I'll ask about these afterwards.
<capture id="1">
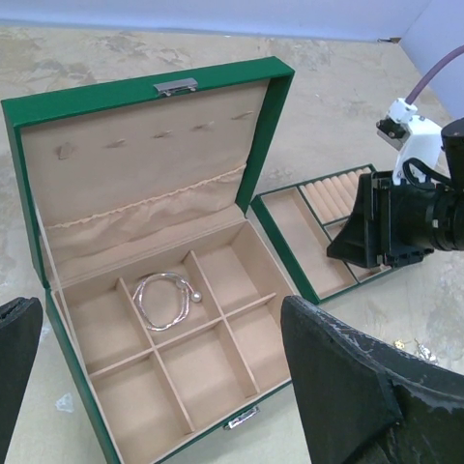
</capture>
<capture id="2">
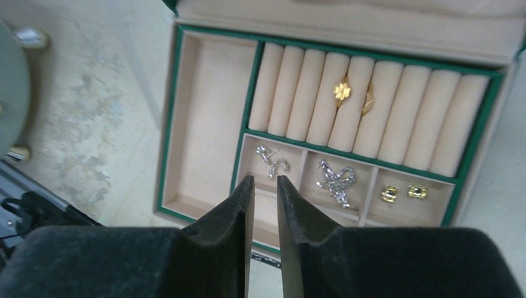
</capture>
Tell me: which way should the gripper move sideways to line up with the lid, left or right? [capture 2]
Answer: right
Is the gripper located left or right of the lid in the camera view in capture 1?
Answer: right
